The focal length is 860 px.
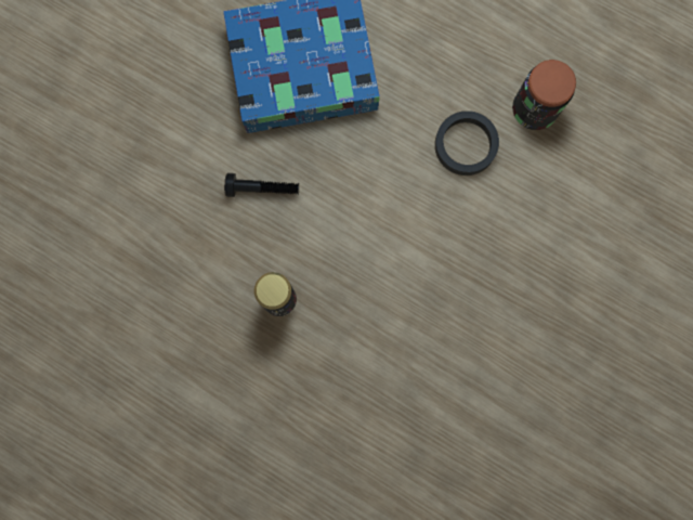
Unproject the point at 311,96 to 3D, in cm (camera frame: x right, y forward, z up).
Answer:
(-5.4, 132.4, 25.1)

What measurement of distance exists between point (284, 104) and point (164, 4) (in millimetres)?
289

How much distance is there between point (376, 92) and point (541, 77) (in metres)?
0.249

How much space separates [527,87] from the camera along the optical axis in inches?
50.38

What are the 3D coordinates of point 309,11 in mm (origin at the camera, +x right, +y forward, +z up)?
(-58, 1344, 388)

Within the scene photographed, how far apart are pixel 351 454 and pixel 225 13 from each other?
709 millimetres

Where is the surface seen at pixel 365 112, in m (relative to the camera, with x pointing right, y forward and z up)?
(0.030, 1.386, 0.238)

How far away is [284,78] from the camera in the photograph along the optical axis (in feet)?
4.359

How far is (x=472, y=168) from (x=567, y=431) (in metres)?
0.430

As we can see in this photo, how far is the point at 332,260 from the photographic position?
135.3 centimetres

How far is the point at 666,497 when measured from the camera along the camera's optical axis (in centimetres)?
130.0

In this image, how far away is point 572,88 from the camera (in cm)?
126.2

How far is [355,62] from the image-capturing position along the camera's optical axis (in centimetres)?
133.2

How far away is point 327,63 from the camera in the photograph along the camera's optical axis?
1332mm

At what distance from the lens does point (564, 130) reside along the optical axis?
4.538 feet

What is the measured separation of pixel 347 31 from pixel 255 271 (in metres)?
0.400

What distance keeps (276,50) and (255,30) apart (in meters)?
0.047

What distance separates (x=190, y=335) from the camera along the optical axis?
4.386 feet
